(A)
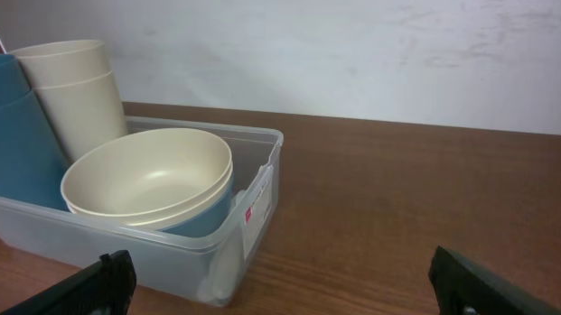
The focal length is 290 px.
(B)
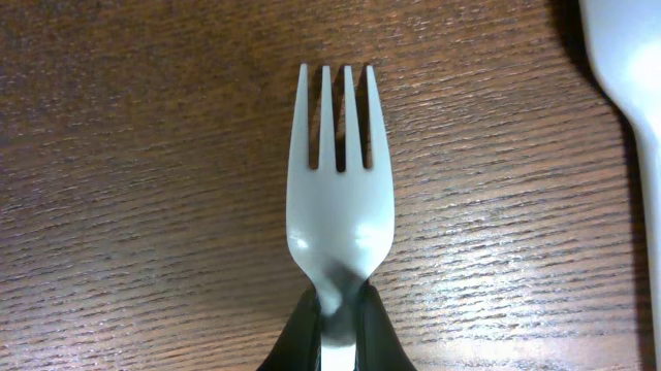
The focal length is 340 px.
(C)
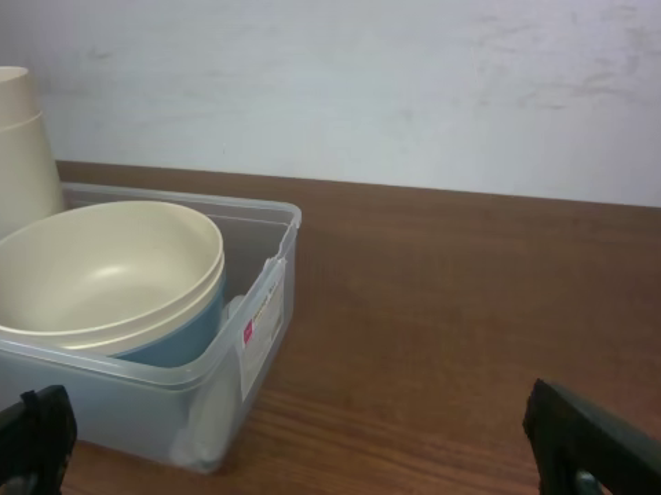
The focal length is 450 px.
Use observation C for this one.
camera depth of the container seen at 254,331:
0.265 m
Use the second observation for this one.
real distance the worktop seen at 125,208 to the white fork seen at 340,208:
0.056 m
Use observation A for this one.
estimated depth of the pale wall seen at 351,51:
0.554 m
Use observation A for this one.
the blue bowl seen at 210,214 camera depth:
0.286 m
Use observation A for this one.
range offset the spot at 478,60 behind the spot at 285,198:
0.102 m
